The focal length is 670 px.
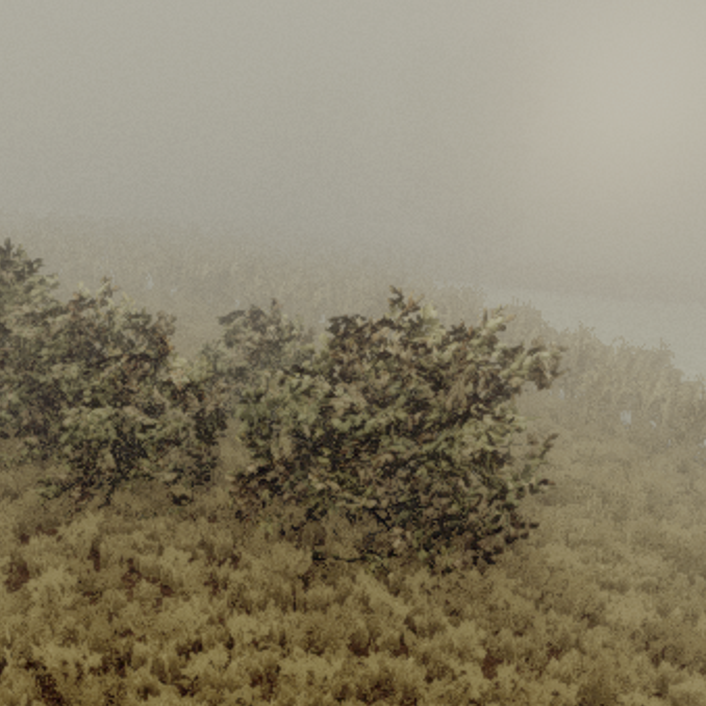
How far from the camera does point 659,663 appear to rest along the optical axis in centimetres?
750

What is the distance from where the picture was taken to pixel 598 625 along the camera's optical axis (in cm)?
798

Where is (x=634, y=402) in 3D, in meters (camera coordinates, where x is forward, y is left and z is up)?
(17.55, -7.06, -1.39)

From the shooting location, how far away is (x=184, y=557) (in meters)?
8.07

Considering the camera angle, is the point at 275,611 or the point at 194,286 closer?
the point at 275,611

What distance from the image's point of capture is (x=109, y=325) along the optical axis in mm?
10788

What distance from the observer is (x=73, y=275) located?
1061 inches

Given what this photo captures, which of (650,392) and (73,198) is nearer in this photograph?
(650,392)

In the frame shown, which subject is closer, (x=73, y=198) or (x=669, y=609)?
(x=669, y=609)

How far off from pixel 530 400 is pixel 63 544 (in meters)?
12.0

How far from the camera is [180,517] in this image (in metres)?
9.12

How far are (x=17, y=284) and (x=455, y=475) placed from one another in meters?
7.29

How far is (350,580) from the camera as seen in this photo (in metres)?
7.88

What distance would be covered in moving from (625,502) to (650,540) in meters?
1.40

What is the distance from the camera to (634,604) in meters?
8.36

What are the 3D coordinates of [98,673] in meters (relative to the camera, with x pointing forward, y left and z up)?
(6.17, 2.59, -3.25)

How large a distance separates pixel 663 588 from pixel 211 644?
6.61 metres

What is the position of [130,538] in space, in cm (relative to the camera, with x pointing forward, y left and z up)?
(807, 287, -237)

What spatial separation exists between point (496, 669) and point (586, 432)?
9.74 m

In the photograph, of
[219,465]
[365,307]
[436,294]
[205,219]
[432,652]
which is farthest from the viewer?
[205,219]

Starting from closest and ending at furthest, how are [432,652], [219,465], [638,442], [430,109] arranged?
[432,652], [219,465], [638,442], [430,109]
